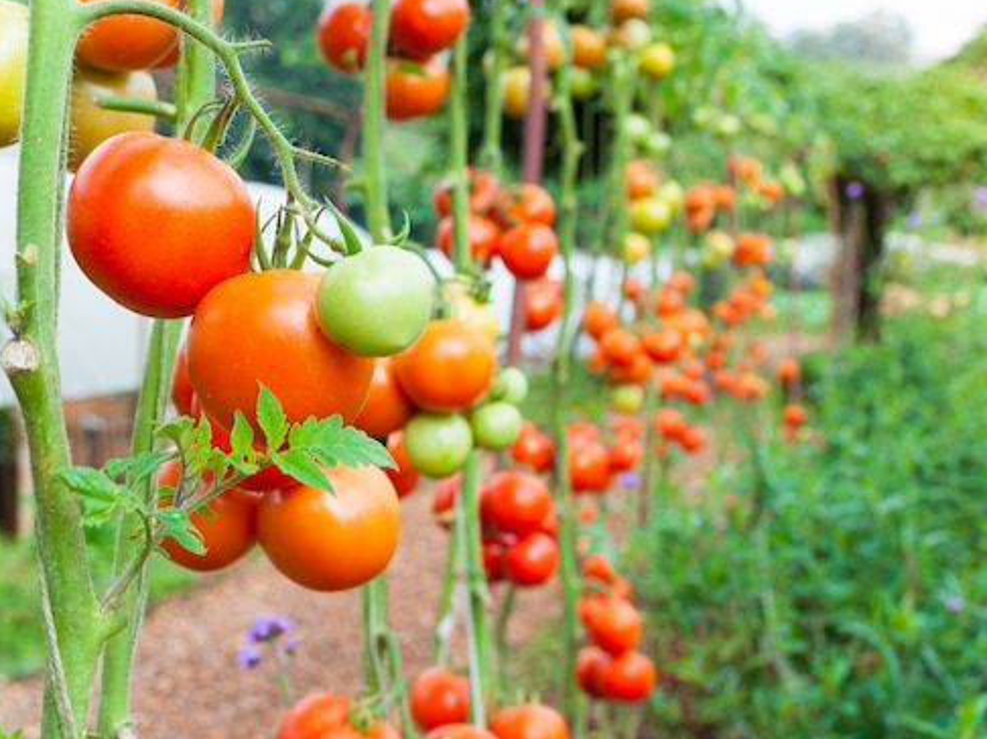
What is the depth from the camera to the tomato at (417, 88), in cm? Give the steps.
Edge pixels: (404, 61), (404, 121)
Real span across the view ≈ 5.5 cm
Span in the image = 121 − 61 = 60 px
Focal length ≈ 1010 px
Distance = focal length × real span / span in the image = 1010 × 5.5 / 60 = 92.6 cm
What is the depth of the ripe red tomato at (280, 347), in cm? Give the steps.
Edge pixels: (188, 361), (374, 361)
Real span across the view ≈ 7.4 cm
Span in the image = 374 − 188 = 186 px
Distance = focal length × real span / span in the image = 1010 × 7.4 / 186 = 40.2 cm
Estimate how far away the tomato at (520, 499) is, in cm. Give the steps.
Edge pixels: (480, 503), (552, 503)
Real span across the view ≈ 7.5 cm
Span in the image = 552 − 480 = 72 px
Distance = focal length × real span / span in the image = 1010 × 7.5 / 72 = 105.2 cm
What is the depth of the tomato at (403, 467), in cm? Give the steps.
Edge pixels: (388, 436), (410, 493)
Real span across the view ≈ 4.5 cm
Span in the image = √((410 − 388)² + (493 − 436)²) = 61 px
Distance = focal length × real span / span in the image = 1010 × 4.5 / 61 = 74.5 cm
